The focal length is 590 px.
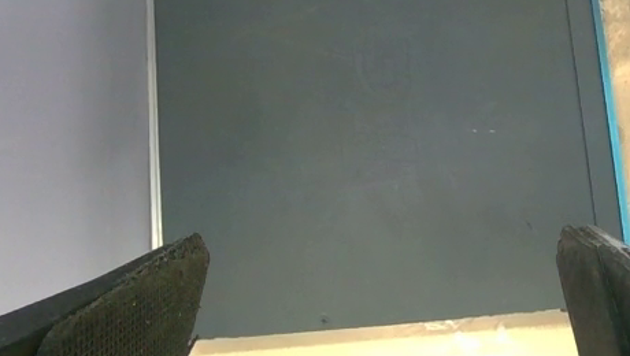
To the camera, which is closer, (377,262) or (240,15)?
(377,262)

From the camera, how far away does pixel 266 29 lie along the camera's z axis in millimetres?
390

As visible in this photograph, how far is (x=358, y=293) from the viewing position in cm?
36.5

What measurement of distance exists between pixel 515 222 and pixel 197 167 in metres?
0.203

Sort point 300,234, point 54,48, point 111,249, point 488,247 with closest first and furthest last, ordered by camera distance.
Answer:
point 488,247
point 300,234
point 54,48
point 111,249

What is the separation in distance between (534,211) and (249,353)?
8.55 inches

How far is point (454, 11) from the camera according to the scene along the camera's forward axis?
1.185ft

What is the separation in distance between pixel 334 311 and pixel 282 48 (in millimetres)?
169

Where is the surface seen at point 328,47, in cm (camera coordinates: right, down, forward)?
(0.9, -8.4, 38.0)

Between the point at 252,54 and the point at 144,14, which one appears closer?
the point at 252,54

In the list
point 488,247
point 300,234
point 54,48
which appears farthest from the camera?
point 54,48

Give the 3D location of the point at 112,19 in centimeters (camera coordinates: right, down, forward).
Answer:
(-14.5, -11.7, 45.8)

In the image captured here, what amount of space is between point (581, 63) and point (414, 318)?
0.187m

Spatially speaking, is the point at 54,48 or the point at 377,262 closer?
the point at 377,262

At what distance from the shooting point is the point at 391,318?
0.359 m

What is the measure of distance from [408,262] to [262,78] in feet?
0.491

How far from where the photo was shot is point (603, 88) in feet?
1.100

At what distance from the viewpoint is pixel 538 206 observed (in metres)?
0.341

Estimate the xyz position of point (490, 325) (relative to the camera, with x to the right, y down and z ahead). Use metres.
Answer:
(0.118, 0.099, 0.385)

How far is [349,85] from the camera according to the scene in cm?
37.5

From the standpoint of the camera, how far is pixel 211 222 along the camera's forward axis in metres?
0.390

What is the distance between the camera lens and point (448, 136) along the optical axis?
1.173 ft

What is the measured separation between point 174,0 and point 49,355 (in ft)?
1.143
